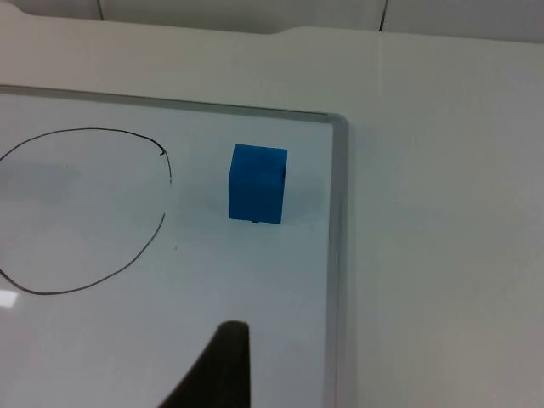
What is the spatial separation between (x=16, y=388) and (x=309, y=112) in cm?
39.5

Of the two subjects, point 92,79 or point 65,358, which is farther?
point 92,79

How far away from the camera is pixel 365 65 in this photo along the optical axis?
658 mm

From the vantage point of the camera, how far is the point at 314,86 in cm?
62.7

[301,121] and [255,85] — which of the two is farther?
[255,85]

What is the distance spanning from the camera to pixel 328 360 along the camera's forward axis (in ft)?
1.291

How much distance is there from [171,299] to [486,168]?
13.63 inches

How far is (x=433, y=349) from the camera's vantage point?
405mm

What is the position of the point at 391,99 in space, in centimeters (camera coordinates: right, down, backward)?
(14.2, -14.1, -61.3)

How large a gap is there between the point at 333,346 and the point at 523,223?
230 millimetres

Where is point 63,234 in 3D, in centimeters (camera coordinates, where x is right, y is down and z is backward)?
(-18.5, 1.4, -46.5)

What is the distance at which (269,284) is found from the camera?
43.6 centimetres

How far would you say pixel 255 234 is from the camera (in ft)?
1.544

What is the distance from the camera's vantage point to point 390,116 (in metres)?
0.592

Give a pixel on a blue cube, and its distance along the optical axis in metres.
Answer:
(257, 185), 0.442 metres

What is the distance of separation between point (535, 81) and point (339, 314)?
428mm

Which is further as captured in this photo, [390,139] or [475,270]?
[390,139]

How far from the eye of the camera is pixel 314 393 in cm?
37.7
